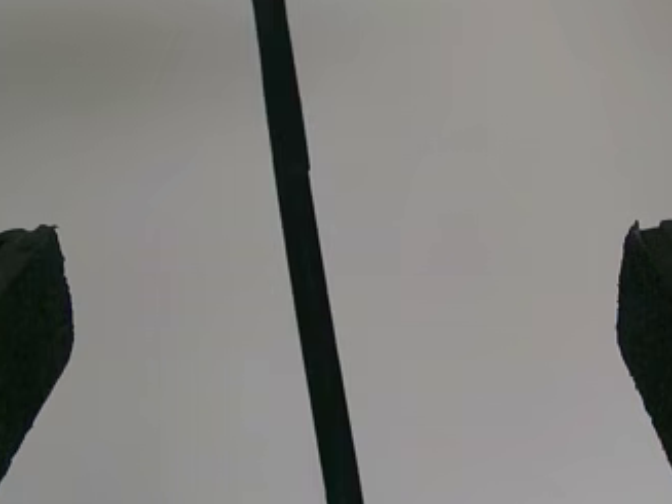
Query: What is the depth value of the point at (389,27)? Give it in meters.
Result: 0.467
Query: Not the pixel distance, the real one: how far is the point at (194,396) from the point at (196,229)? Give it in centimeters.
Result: 8.5
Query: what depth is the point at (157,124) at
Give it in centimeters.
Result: 43.9
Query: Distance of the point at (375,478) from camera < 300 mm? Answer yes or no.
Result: No.
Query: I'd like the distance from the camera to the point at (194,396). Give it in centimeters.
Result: 41.1
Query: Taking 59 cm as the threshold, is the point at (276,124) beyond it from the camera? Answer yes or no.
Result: No.
